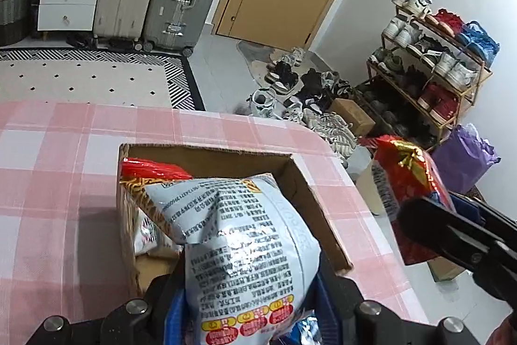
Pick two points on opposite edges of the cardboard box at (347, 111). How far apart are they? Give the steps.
Physical size ≈ 36.1 cm
Edge pixels: (334, 99), (369, 132)
Size in the image = √((369 - 334)² + (132 - 99)²) = 48 px
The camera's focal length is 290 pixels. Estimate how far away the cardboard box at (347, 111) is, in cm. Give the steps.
Depth = focal length · physical size / size in the image = 290 · 36.1 / 48 = 218.1 cm
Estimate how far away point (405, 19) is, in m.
1.841
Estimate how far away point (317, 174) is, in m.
0.650
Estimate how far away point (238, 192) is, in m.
0.110
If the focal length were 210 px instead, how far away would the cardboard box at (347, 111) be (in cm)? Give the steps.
Depth = focal length · physical size / size in the image = 210 · 36.1 / 48 = 157.9 cm
